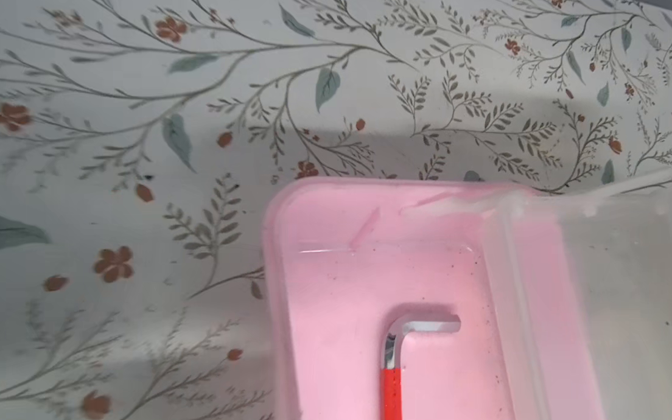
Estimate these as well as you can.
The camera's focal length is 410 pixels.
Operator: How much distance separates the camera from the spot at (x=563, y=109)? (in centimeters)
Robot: 34.3 cm or so.
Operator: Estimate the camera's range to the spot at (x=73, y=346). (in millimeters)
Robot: Roughly 205 mm from the viewpoint.
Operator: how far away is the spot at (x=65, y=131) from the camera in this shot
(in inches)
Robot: It's roughly 9.4 in from the lens.
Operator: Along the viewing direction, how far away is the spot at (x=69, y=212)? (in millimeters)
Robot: Around 225 mm.
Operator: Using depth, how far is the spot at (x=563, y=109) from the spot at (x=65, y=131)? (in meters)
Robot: My estimate is 0.351 m.
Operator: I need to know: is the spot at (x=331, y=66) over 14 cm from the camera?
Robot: yep
